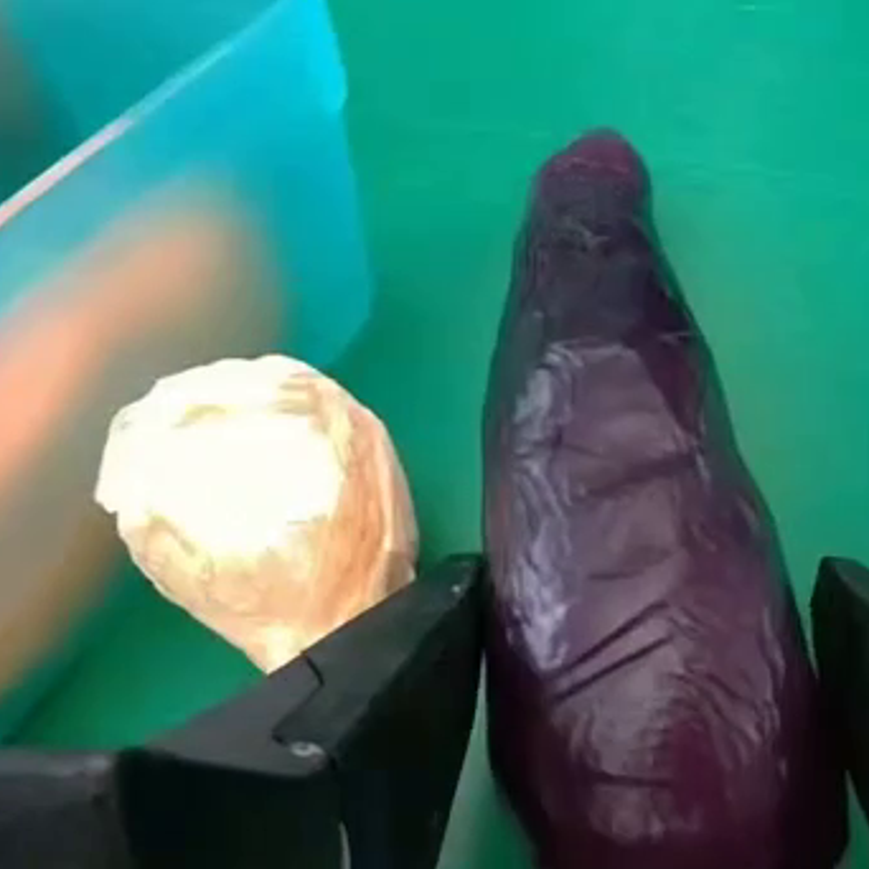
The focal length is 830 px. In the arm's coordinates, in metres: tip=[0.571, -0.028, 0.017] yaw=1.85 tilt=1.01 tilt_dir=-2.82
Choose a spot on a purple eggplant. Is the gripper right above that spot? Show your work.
Purple eggplant: pixel (661, 750)
Where the gripper would land: (634, 607)
Gap right in the image ≈ 0.001 m
Gap up in the image ≈ -0.025 m
Image right, in the arm's axes = (cos(yaw), sin(yaw)) = (cos(1.85), sin(1.85)) = (-0.276, 0.961)
Image up, in the arm's axes = (-sin(yaw), cos(yaw)) = (-0.961, -0.276)
Move = gap right · image right + gap up · image up = 0.001 · (-0.276, 0.961) + (-0.025) · (-0.961, -0.276) = (0.024, 0.008) m
Goal = tip + move = (0.571, -0.028) + (0.024, 0.008) = (0.595, -0.020) m
Length of the move = √(0.024² + 0.008²) = 0.025 m
Lined up (within 0.02 m)? 0.025 ≥ 0.02, so no
